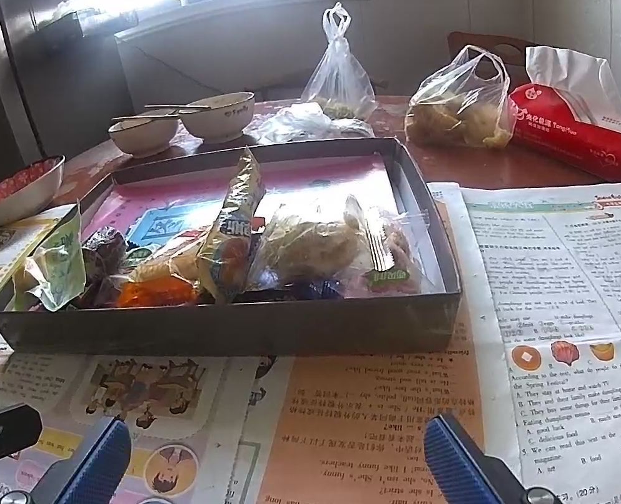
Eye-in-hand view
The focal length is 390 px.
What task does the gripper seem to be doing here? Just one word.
Sorting
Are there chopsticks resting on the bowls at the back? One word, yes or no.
Yes
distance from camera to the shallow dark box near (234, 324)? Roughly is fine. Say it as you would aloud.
eighteen centimetres
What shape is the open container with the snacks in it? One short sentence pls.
It's a shallow rectangle with low sides.
